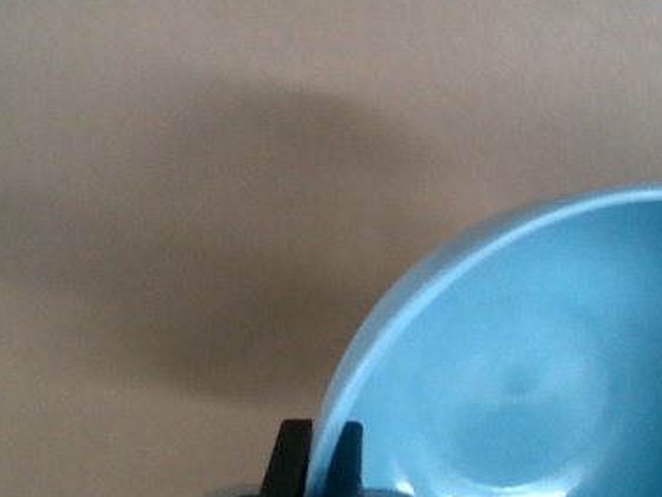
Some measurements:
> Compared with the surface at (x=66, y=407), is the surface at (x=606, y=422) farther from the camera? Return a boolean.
False
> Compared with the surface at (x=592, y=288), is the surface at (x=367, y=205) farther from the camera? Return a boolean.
True
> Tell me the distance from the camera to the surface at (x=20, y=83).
25.4 centimetres
